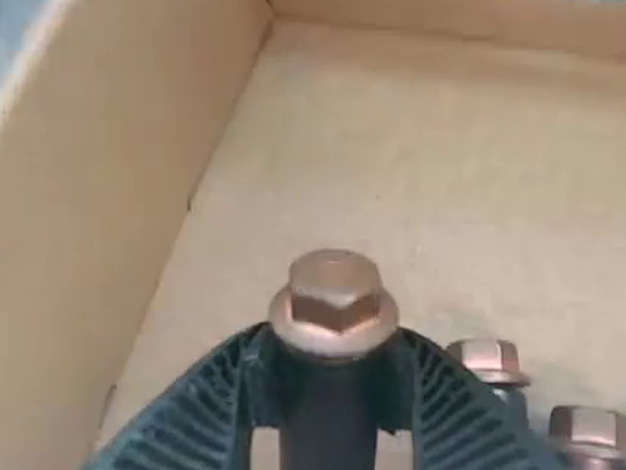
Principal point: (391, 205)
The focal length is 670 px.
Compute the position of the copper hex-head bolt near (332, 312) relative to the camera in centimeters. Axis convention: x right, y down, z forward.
(-0.8, 1.7, 10.3)
